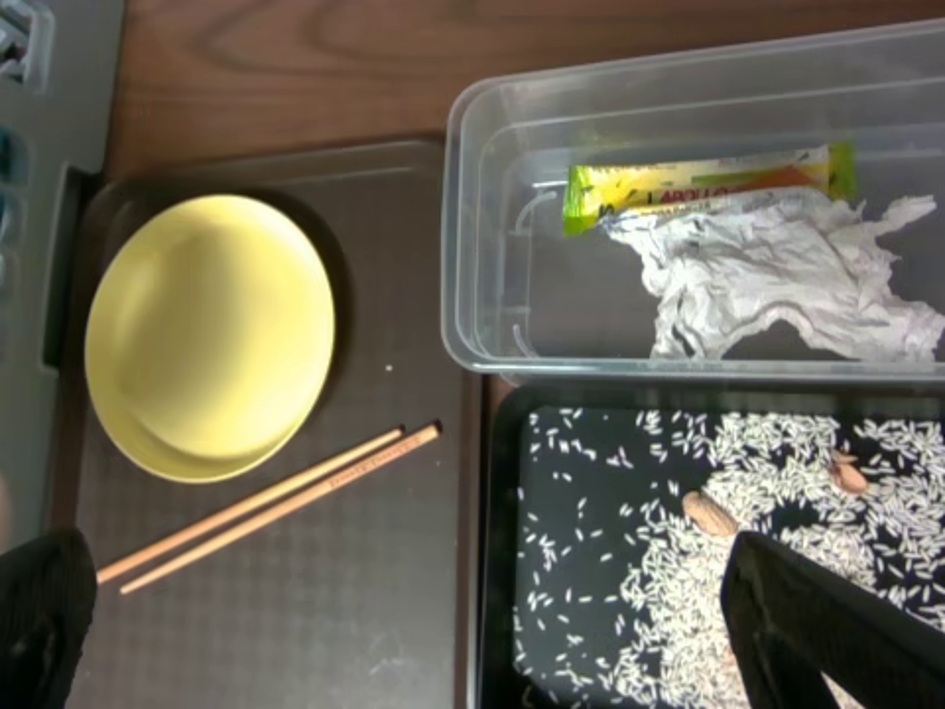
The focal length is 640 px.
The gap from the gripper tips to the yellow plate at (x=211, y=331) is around 356 mm.
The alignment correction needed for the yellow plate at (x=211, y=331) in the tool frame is 127 mm to the left and 93 mm down.
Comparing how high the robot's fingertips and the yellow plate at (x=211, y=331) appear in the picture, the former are lower.
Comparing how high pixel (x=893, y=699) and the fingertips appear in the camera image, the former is lower.
